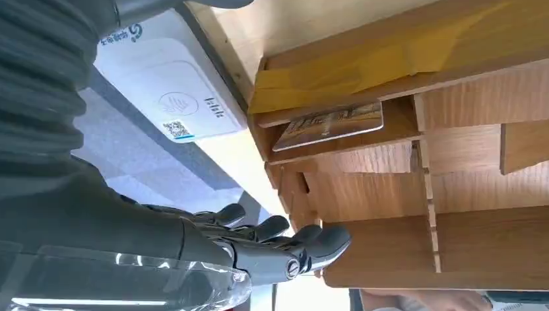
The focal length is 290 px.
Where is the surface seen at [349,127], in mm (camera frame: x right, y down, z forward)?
(35, -13, 133)

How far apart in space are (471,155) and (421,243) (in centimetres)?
8.6

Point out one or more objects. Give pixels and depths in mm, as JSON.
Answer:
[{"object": "box wall", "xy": [390, 276], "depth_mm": 231}, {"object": "printed card", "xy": [328, 125], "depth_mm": 146}, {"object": "white card sensor", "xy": [171, 95], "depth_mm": 224}]

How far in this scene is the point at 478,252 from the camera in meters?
0.22

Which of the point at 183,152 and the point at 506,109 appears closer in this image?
the point at 506,109

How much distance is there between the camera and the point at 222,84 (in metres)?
0.22

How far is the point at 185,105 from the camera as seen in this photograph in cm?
23.2

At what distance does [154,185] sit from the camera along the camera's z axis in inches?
84.25

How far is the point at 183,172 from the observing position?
1921mm

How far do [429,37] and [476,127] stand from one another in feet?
0.22

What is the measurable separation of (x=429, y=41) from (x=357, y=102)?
0.05 m

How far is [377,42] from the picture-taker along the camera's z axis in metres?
0.18

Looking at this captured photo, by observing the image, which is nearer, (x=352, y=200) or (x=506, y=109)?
(x=506, y=109)

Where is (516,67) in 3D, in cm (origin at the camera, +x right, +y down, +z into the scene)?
(11.4, -4.1, 13.3)

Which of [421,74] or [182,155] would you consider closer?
[421,74]

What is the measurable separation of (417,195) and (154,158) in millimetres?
1793

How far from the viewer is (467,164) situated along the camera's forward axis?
0.647ft

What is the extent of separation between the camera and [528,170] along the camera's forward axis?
0.20 metres
